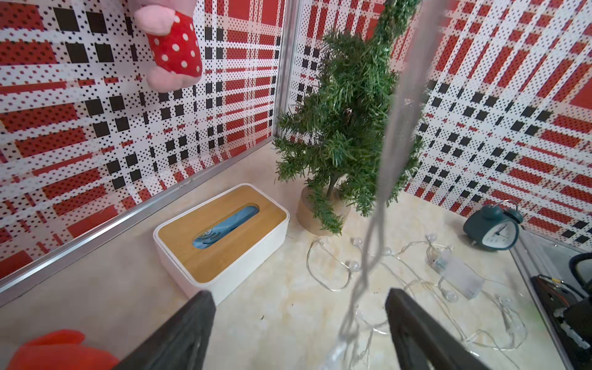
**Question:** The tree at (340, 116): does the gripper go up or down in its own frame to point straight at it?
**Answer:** up

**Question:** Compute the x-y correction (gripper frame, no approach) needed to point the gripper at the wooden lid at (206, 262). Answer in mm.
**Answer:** left: 121 millimeters, then down: 122 millimeters

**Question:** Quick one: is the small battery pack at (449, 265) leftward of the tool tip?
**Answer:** no

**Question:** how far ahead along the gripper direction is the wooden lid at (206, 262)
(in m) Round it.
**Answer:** 0.14 meters

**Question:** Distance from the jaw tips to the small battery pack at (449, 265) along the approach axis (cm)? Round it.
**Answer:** 23 centimeters

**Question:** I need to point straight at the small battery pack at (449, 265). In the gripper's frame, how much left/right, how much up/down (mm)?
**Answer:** right: 294 millimeters, then down: 231 millimeters

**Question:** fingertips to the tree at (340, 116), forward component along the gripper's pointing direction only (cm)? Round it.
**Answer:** 28 centimeters

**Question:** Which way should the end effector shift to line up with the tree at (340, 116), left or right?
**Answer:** right

